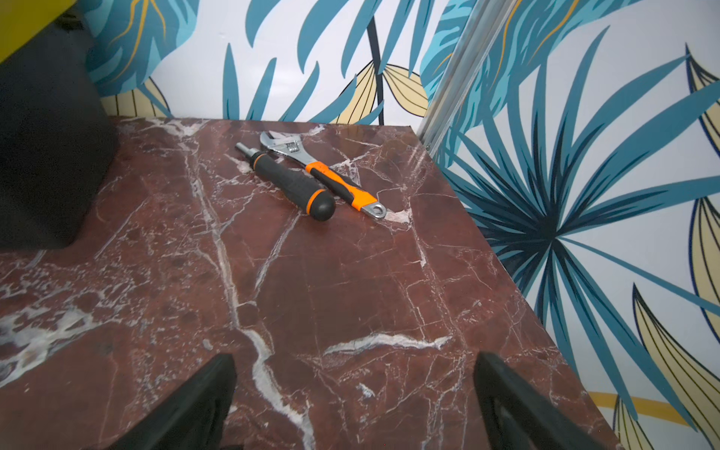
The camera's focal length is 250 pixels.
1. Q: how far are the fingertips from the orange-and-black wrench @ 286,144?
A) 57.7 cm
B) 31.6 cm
B)
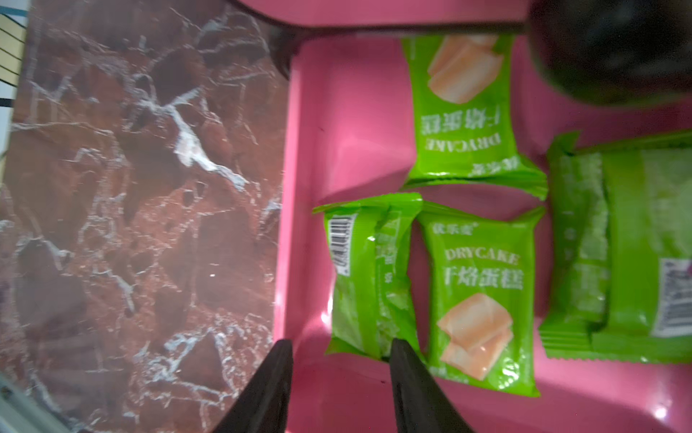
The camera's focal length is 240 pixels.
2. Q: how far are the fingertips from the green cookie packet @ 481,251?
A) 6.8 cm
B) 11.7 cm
A)
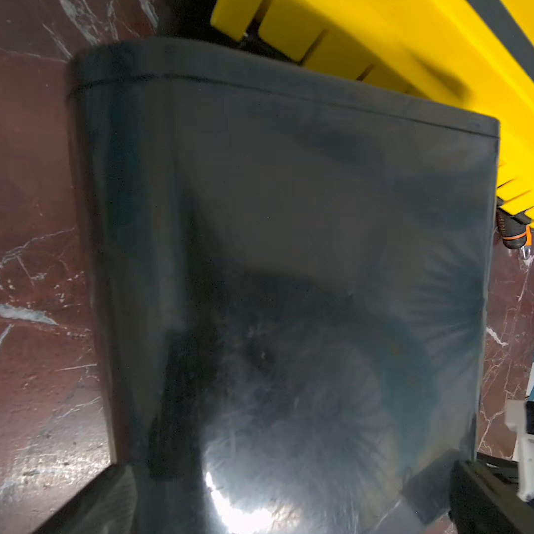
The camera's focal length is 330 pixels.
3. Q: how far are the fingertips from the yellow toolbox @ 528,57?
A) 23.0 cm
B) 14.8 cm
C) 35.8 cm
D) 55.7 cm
A)
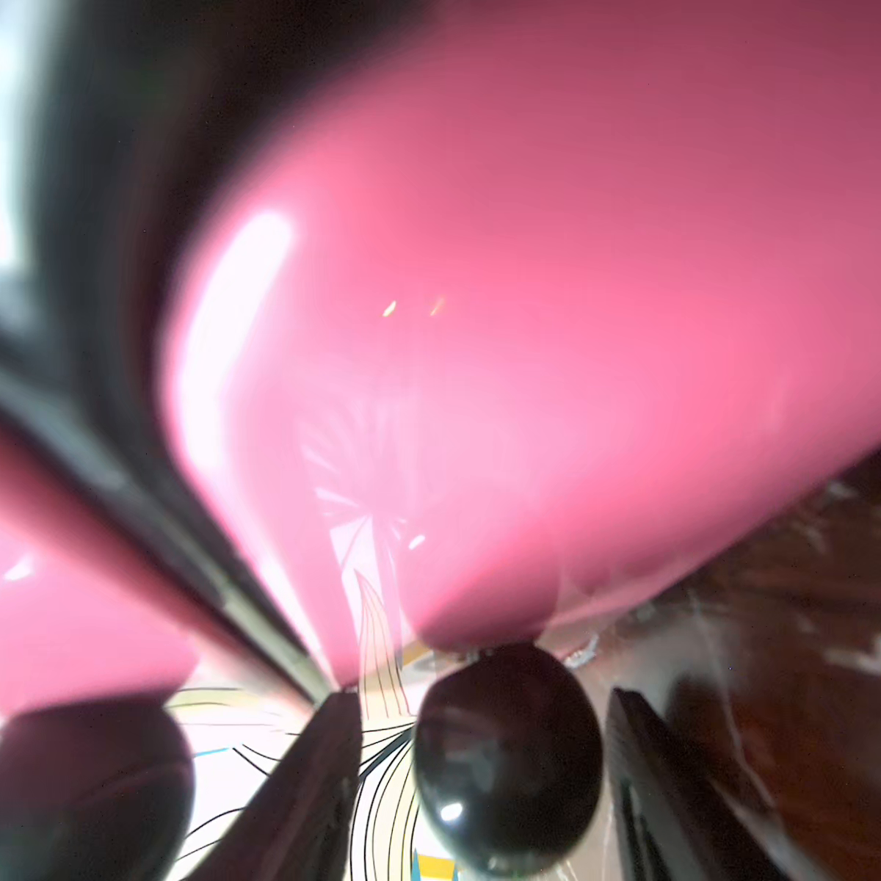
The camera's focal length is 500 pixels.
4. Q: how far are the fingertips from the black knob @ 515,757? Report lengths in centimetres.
2.4 cm.
